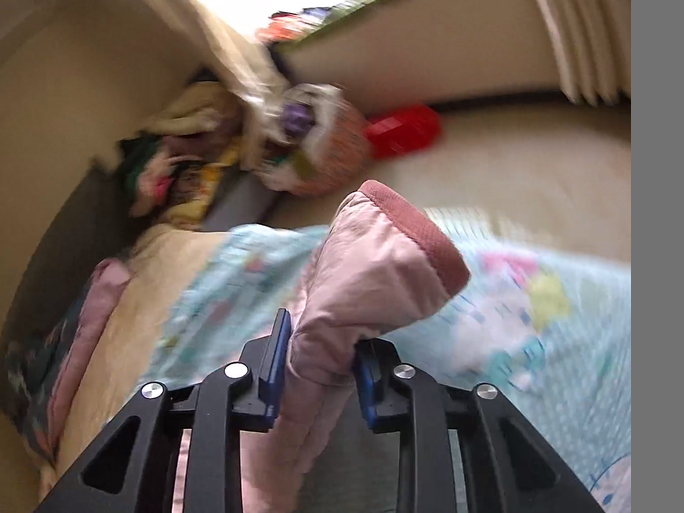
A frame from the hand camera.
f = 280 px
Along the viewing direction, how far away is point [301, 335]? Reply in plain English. The photo places point [301, 335] at a depth of 0.097 m.
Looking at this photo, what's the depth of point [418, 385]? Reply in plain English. Point [418, 385] has a depth from the camera of 0.069 m.
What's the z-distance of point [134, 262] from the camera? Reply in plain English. Along the camera's viewing axis, point [134, 262] is 1.044 m out.
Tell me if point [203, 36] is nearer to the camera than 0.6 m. No
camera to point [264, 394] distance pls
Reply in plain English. The distance from the camera to point [264, 394] is 0.073 m.
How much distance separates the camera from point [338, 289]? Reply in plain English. Seen from the camera, point [338, 289] lies at a depth of 0.094 m.
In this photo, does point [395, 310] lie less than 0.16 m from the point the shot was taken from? Yes
